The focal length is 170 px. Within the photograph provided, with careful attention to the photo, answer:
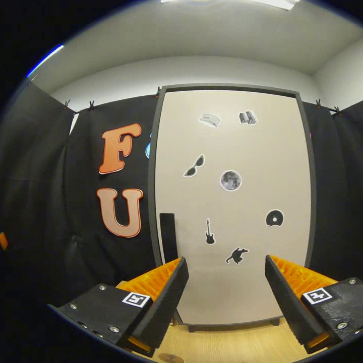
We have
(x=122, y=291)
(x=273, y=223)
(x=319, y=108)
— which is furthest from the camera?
(x=319, y=108)

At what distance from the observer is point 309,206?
0.293 meters

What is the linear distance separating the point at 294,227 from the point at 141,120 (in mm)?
1007

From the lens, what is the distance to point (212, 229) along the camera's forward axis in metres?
0.327

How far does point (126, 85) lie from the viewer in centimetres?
107.2

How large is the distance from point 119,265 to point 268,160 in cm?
109.3

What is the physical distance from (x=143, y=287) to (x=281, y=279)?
4.14 inches

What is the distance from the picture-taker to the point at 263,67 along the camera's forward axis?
1.102 meters

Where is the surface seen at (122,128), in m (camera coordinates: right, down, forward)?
(-0.399, -0.380, 0.949)

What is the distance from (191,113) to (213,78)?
1.093 meters

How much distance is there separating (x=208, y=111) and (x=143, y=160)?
0.622 metres

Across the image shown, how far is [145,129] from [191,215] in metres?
0.784

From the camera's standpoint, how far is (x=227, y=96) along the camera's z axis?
0.353 m

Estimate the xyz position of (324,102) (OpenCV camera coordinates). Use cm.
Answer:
(158.0, -113.6, 111.6)

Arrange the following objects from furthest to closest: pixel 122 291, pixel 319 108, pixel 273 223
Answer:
pixel 319 108
pixel 273 223
pixel 122 291

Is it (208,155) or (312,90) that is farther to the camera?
(312,90)

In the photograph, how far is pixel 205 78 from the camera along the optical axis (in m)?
1.085

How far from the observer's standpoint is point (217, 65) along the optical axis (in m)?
1.086

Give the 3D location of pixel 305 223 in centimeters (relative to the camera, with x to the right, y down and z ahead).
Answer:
(29.2, 11.7, 29.0)

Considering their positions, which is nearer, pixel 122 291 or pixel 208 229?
pixel 122 291

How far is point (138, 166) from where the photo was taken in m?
0.910

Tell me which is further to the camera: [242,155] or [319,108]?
[319,108]

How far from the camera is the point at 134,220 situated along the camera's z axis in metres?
0.873
